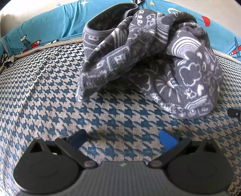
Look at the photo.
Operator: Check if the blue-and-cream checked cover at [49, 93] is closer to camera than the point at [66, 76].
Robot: Yes
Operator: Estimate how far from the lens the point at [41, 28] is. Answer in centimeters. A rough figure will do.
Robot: Roughly 31cm.
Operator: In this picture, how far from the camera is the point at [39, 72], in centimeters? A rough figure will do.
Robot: 25cm.
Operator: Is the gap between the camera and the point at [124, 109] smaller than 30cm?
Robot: Yes
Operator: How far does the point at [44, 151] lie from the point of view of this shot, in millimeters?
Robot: 61mm, roughly.
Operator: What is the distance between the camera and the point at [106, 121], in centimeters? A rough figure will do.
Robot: The camera is 18cm from the point at [106, 121].
